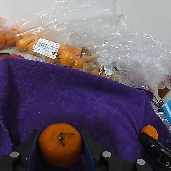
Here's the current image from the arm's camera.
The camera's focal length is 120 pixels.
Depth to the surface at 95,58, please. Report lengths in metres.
0.285 metres
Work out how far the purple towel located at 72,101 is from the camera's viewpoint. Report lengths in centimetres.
18.5 centimetres
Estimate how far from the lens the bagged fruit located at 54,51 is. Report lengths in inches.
9.6 inches
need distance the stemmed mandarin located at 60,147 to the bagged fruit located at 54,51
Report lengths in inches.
8.2 inches
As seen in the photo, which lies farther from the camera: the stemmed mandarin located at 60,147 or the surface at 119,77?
the surface at 119,77
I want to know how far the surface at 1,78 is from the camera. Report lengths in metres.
0.114 metres
